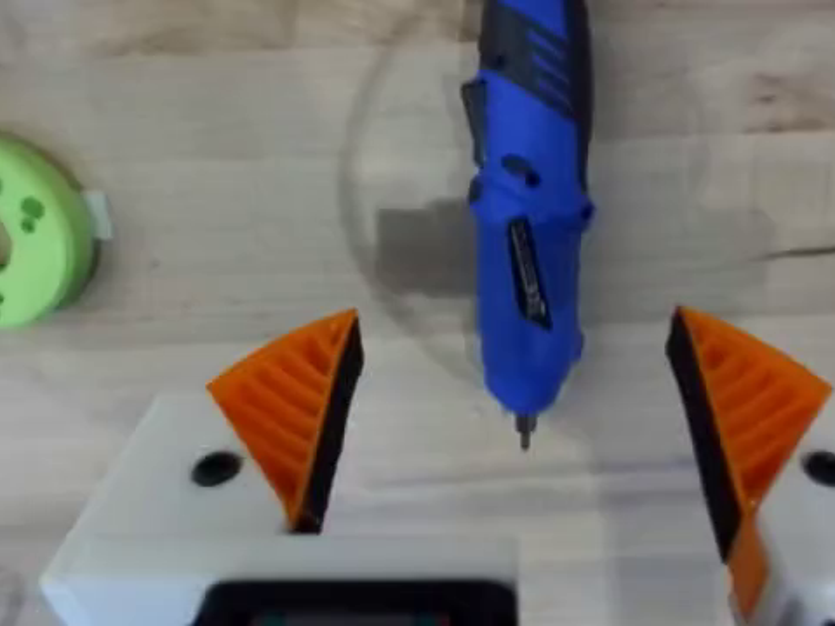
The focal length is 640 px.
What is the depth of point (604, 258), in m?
0.318
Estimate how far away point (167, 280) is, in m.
0.315
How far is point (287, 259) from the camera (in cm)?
31.3
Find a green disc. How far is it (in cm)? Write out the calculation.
Pixel: (0, 176)
Edge pixels: (17, 143), (17, 326)
Size in pixels = 326 - 143 = 183 px
True size ≈ 8.4 cm
Distance from the camera = focal length · true size / size in pixels = 640 · 8.4 / 183 = 29.4 cm
